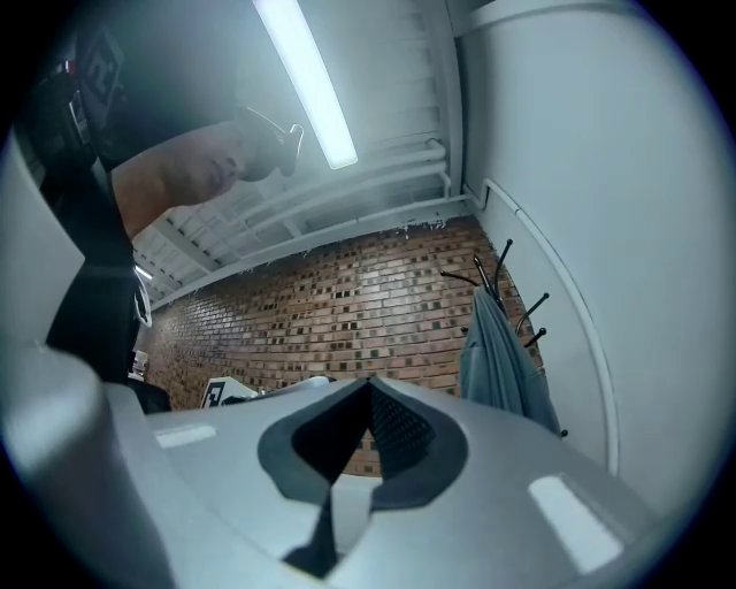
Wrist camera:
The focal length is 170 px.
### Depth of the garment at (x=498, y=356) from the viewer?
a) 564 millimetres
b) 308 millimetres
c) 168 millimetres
b

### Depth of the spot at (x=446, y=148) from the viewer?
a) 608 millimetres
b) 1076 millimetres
b

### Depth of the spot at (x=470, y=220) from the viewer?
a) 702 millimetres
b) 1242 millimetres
b

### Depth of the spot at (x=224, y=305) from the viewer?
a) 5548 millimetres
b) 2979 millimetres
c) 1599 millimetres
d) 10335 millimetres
c

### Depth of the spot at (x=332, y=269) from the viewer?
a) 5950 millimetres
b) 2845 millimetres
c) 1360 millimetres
c

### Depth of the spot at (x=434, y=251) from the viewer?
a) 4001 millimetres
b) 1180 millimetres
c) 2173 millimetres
b

